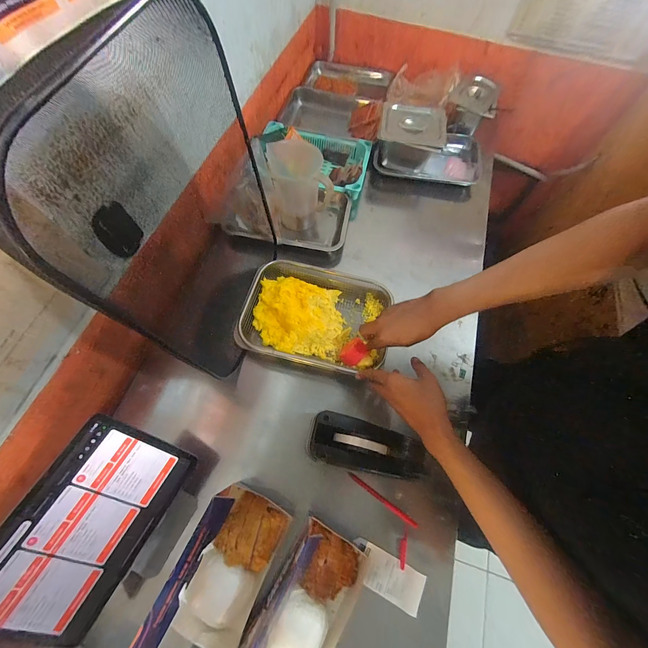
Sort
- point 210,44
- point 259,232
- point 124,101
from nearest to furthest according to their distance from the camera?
point 210,44, point 124,101, point 259,232

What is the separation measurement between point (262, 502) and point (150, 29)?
634 mm

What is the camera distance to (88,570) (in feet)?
1.242

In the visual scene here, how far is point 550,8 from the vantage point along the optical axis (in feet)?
2.643

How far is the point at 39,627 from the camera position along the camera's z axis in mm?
351

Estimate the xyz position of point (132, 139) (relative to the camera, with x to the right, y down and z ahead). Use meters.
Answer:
(-0.278, -0.267, 0.418)

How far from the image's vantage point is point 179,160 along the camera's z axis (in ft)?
1.690

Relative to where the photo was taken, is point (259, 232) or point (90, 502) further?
point (259, 232)

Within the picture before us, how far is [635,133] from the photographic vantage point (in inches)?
38.71

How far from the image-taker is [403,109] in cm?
77.1

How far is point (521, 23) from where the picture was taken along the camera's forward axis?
2.731 feet

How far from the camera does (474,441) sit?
21.08 inches

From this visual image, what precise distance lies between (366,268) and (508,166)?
0.909m

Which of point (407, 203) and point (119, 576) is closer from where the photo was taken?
point (119, 576)

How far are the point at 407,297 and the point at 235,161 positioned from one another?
0.495 meters

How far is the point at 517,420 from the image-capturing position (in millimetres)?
515

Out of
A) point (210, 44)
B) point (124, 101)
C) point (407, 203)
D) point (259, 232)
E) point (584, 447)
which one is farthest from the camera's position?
point (407, 203)

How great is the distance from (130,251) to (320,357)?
38.3 centimetres

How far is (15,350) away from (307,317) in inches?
16.47

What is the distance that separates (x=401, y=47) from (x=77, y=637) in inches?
58.14

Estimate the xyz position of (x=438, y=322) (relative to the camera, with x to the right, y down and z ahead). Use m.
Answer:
(0.177, -0.002, 0.445)

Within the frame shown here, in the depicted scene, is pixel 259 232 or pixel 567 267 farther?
pixel 259 232

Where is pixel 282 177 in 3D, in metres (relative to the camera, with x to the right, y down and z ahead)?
(-0.091, -0.320, 0.628)
